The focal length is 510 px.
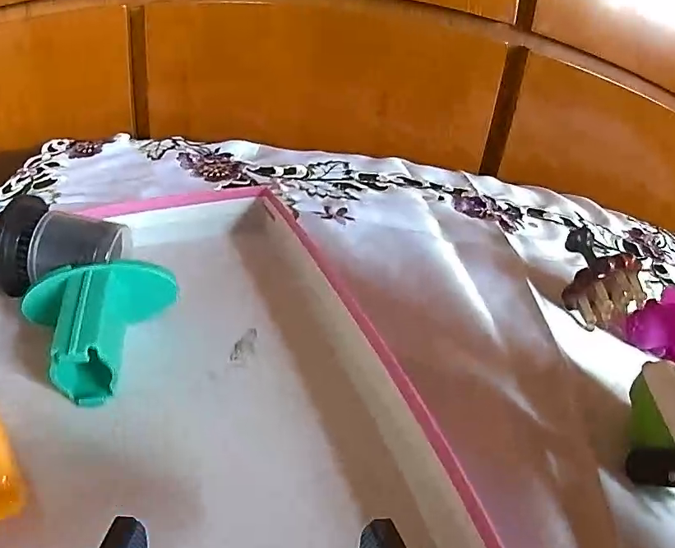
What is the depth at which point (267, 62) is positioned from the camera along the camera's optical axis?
1.585 feet

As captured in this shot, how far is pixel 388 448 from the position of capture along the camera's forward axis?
19.8cm

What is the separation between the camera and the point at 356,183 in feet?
1.398

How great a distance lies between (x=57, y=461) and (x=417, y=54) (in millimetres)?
487

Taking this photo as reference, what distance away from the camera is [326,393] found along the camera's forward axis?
0.218m

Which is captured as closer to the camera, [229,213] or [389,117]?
[229,213]

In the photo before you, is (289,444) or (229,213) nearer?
(289,444)

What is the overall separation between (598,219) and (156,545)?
0.510 meters

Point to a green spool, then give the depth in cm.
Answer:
(91, 328), 18.3 cm

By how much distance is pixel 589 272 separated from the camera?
308mm

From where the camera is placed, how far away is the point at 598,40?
18.87 inches

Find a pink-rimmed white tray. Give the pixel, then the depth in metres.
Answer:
(408,389), 0.191 metres

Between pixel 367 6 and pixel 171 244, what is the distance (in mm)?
327

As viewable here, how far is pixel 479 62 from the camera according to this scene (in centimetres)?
49.9

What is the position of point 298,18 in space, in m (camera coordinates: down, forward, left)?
(-0.259, 0.460, 0.027)

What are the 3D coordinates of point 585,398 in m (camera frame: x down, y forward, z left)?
(0.061, 0.258, -0.143)

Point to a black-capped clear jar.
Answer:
(54, 246)

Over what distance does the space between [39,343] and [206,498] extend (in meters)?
0.123

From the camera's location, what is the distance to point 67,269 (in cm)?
21.1

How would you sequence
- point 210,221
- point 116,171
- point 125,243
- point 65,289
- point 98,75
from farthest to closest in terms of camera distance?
1. point 98,75
2. point 116,171
3. point 210,221
4. point 125,243
5. point 65,289
